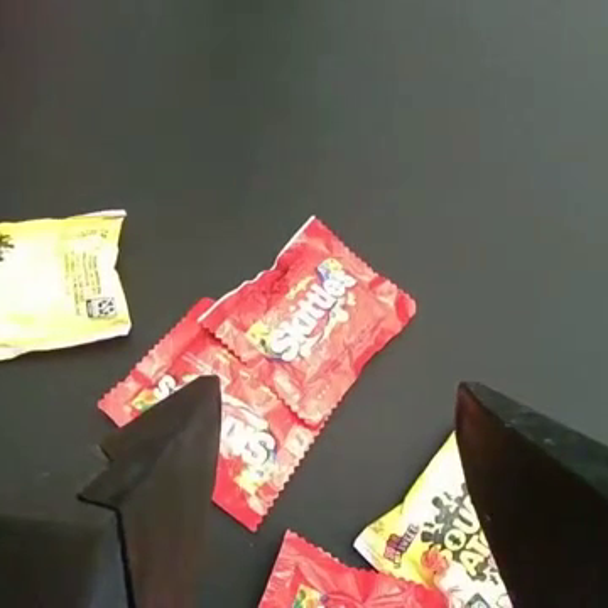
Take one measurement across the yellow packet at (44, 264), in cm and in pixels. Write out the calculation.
Real span ≈ 6.1 cm
Edge pixels: (43, 219), (46, 348)
Span in the image = sqrt((46 - 43)^2 + (348 - 219)^2) = 129 px
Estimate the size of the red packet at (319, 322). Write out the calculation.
Real span ≈ 6.6 cm
Edge pixels: (264, 271), (364, 364)
Span in the image = sqrt((364 - 264)^2 + (364 - 271)^2) = 137 px
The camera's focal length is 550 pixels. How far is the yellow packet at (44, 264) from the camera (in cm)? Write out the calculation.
Depth = focal length * real span / span in the image = 550 * 6.1 / 129 = 26.0 cm
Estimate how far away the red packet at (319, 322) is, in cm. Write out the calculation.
Depth = focal length * real span / span in the image = 550 * 6.6 / 137 = 26.5 cm
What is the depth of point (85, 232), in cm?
25.7
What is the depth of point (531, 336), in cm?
27.3
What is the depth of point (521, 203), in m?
0.307
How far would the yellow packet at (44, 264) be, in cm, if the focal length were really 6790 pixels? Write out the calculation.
Depth = focal length * real span / span in the image = 6790 * 6.1 / 129 = 321.1 cm
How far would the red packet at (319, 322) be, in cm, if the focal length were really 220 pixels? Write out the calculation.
Depth = focal length * real span / span in the image = 220 * 6.6 / 137 = 10.6 cm
